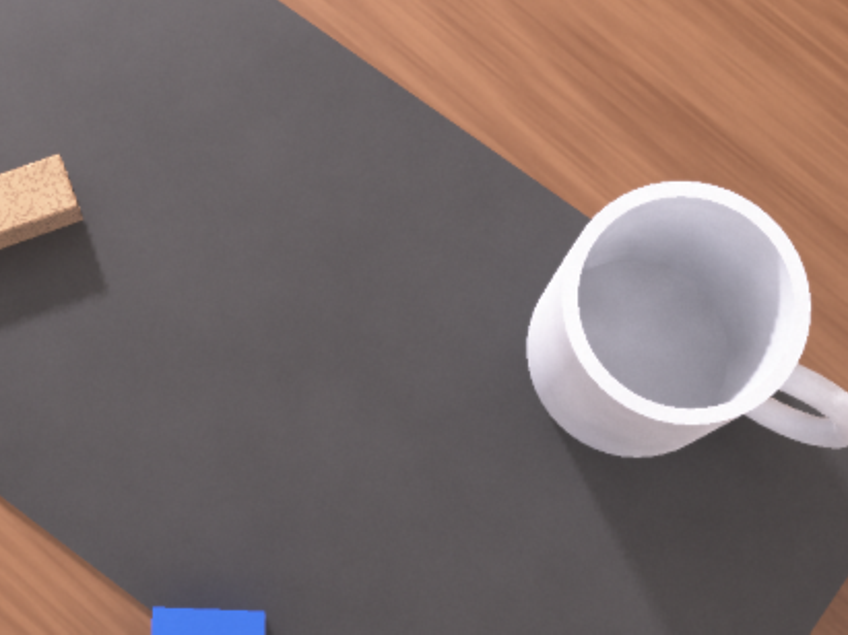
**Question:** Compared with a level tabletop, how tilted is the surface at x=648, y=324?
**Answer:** 0 degrees

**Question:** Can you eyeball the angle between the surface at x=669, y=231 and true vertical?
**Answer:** 0 degrees

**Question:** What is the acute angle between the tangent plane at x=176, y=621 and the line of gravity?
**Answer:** 90 degrees

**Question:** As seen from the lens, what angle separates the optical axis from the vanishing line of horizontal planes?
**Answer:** 78 degrees

